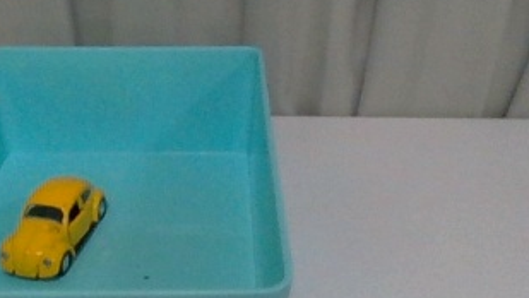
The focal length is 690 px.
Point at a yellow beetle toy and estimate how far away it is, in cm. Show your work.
Position in the image: (53, 226)
Endpoints: (21, 278), (81, 180)
Apparent span = sqrt((81 - 21)^2 + (278 - 180)^2) = 115 px
Actual span ≈ 8.3 cm
Depth = focal length * actual span / apparent span = 690 * 8.3 / 115 = 49.8 cm
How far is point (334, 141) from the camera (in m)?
0.691
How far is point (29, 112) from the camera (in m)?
0.600
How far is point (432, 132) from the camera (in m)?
0.706
